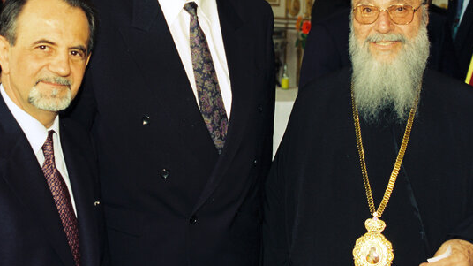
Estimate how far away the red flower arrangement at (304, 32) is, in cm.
589.8
